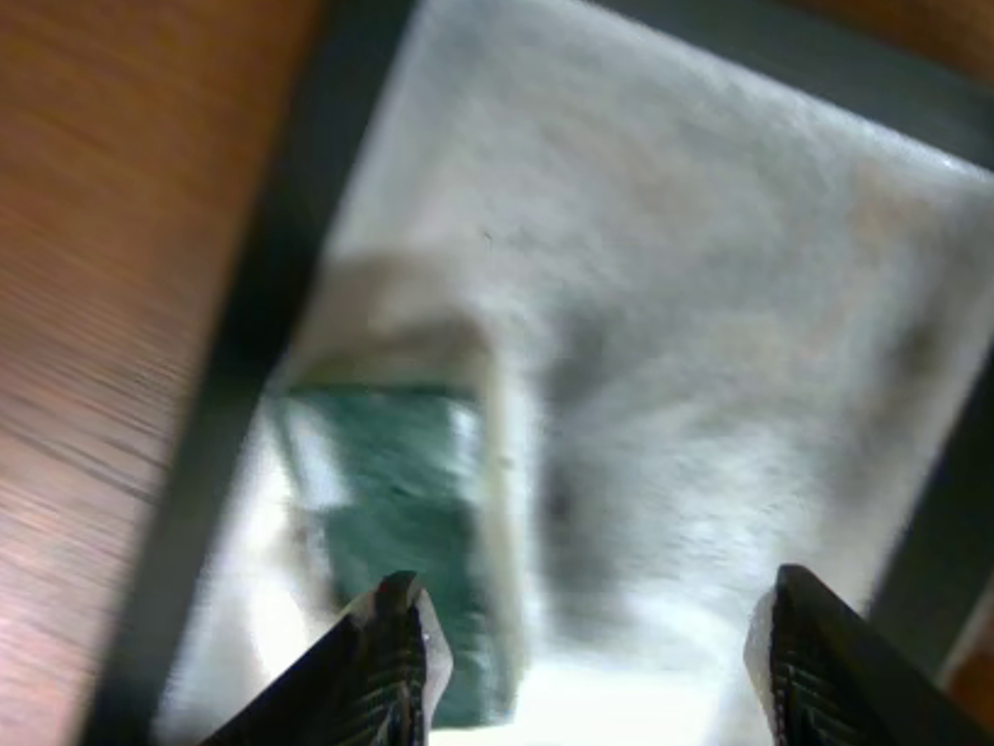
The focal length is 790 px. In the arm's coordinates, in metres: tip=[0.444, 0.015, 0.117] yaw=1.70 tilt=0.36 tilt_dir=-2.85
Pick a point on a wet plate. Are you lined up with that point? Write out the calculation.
Wet plate: at (756, 266)
Spot straight below the gripper: (625, 408)
Offset right in the image: about 0.034 m
Offset up in the image: about 0.039 m
Image right, in the arm's axes = (cos(yaw), sin(yaw)) = (cos(1.70), sin(1.70)) = (-0.129, 0.992)
Image up, in the arm's axes = (-sin(yaw), cos(yaw)) = (-0.992, -0.129)
Move = offset right * image right + offset up * image up = 0.034 * (-0.129, 0.992) + 0.039 * (-0.992, -0.129) = (-0.043, 0.029) m
Target = tip + move = (0.444, 0.015) + (-0.043, 0.029) = (0.401, 0.044) m
Distance to move = sqrt((-0.043)^2 + 0.029^2) = 0.052 m
Lined up (within 0.02 m)? 0.052 >= 0.02, so no
